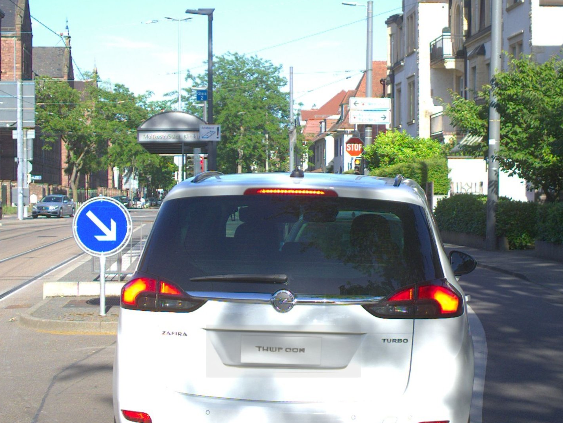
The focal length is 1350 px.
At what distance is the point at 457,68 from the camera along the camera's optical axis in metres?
66.9

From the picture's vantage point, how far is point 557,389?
11.1 meters

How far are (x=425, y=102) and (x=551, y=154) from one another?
34.5 meters

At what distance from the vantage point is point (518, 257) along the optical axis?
30.6 metres

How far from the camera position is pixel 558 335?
1523 cm

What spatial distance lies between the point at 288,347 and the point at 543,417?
3.97 metres

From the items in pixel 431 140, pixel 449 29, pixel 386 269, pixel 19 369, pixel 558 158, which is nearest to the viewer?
pixel 386 269

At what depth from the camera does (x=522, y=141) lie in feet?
114

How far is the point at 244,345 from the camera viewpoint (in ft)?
20.9

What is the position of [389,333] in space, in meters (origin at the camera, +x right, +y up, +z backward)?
(0.50, -0.56, -6.22)

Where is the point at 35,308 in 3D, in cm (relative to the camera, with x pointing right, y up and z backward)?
(-320, -125, -1753)

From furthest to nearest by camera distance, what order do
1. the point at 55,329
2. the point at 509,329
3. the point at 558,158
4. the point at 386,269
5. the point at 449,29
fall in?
the point at 449,29 > the point at 558,158 > the point at 509,329 > the point at 55,329 > the point at 386,269

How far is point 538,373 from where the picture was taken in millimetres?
12068

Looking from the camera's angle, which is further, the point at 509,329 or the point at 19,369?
the point at 509,329

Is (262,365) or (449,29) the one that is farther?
(449,29)

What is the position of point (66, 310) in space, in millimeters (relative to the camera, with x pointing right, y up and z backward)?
(-2511, -1149, -15740)

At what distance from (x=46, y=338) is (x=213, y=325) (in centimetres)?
827

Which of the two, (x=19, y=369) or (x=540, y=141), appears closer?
(x=19, y=369)

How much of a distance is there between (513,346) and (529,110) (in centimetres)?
2141

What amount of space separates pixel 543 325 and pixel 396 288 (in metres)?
10.5

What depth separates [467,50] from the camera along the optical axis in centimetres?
6624

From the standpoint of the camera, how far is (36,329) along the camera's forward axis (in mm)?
14818

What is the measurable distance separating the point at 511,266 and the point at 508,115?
756cm
